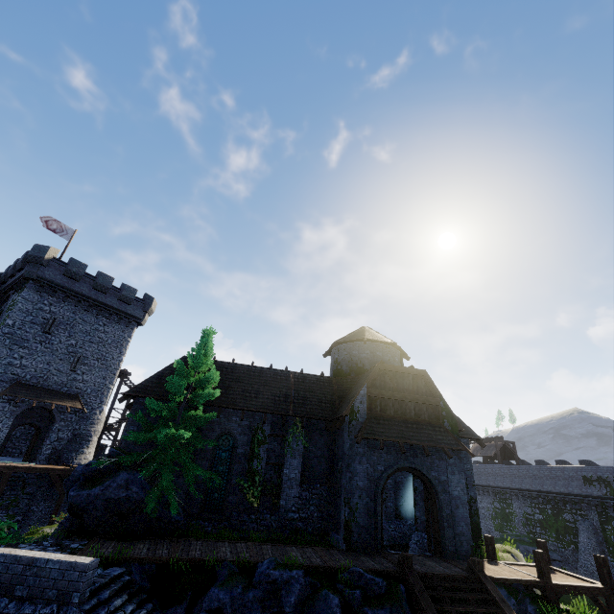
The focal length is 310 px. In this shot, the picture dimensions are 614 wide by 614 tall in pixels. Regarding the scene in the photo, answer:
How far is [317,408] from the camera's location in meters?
19.2

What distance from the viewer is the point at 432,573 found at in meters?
11.8

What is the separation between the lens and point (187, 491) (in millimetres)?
16109

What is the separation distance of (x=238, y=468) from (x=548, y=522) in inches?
1484

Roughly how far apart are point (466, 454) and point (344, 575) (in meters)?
12.7

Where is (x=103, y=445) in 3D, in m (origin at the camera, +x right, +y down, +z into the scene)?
(-23.22, 15.79, 34.97)

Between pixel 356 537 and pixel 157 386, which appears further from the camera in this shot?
pixel 157 386

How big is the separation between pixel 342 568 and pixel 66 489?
38.3 ft

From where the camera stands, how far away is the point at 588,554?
28516 millimetres

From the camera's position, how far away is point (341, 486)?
16.5 meters

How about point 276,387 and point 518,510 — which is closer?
point 276,387

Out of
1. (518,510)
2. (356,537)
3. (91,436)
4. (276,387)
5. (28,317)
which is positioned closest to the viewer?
(356,537)

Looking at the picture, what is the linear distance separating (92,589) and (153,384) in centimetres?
1115

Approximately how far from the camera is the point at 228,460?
1748cm

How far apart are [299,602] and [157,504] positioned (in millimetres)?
6846

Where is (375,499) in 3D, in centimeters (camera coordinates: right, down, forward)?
(331, 930, 1484)

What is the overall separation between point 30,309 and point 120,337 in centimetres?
764

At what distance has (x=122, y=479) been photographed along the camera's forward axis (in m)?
12.8

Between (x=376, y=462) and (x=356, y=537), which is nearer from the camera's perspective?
(x=356, y=537)

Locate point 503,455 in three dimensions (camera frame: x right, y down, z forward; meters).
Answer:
(28.88, 21.82, 45.19)

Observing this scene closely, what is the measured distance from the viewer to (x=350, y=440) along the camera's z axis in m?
15.9

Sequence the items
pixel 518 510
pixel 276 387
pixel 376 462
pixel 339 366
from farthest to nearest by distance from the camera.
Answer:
1. pixel 518 510
2. pixel 339 366
3. pixel 276 387
4. pixel 376 462

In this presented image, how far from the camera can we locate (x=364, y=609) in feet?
31.8
